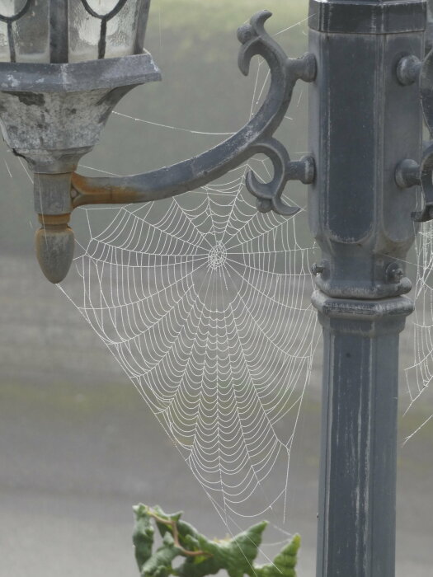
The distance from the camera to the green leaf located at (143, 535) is 2.00 m.
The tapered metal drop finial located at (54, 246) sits 1.70 m from the camera.
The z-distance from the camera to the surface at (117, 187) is 1.72 m.
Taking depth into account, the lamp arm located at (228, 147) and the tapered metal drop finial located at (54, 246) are 0.19 m apart.
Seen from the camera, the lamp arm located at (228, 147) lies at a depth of 1.71 m.
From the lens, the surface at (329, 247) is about 1.75 m away.
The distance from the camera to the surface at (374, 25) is 1.69 m.
